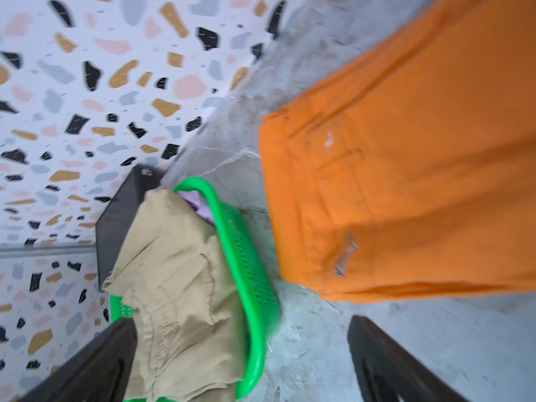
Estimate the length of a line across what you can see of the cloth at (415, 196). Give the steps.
Actual size ≈ 25.3 cm
Edges: (415, 20), (415, 298)
Size in the image = 298 - 20 = 278 px
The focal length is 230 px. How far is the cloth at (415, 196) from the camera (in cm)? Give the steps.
Depth = focal length × actual size / size in the image = 230 × 25.3 / 278 = 20.9 cm
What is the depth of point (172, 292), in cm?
37.0
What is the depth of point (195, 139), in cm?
51.1
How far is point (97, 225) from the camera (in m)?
0.683
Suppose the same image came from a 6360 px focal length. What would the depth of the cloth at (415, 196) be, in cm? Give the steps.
Depth = focal length × actual size / size in the image = 6360 × 25.3 / 278 = 578.8 cm
